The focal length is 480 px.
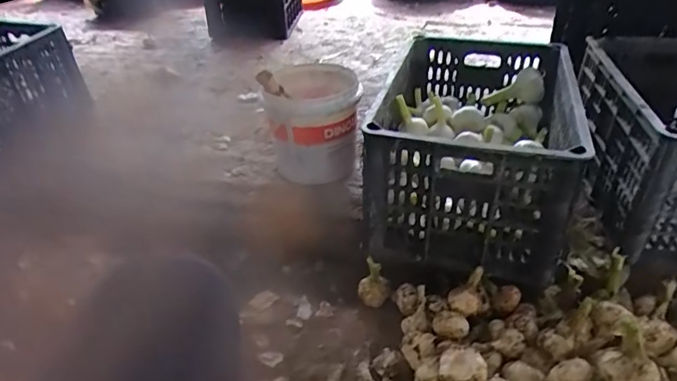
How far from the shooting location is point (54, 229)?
108.0 cm

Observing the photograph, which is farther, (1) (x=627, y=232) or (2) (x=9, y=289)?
(2) (x=9, y=289)

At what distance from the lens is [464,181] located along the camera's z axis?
0.659 meters

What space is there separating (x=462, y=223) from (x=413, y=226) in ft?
0.243

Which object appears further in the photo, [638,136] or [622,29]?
[622,29]

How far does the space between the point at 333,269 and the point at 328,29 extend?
3.516ft

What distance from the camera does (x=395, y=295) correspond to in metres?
0.792

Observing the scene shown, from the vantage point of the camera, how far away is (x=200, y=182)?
3.658 ft

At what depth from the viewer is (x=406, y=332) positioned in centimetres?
72.8

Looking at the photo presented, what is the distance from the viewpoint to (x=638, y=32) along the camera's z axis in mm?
956

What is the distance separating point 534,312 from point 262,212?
0.625 metres

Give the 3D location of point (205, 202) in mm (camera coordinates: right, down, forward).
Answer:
(-311, 29, 1116)

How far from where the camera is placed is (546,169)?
60.2 centimetres

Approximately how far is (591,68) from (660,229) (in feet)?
1.183

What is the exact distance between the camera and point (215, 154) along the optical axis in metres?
1.157

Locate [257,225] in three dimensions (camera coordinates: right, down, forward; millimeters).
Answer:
(-190, 82, 1128)

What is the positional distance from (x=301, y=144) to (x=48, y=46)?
2.184ft

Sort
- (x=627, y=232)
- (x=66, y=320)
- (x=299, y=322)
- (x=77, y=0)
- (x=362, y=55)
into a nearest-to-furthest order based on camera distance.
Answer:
(x=627, y=232)
(x=299, y=322)
(x=66, y=320)
(x=362, y=55)
(x=77, y=0)

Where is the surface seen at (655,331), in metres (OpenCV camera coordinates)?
(0.405, 0.179, 0.610)

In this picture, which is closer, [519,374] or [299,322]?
[519,374]

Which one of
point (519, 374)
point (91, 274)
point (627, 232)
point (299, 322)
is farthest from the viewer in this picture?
point (91, 274)

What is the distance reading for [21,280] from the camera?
98.4cm

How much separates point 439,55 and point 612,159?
1.217ft
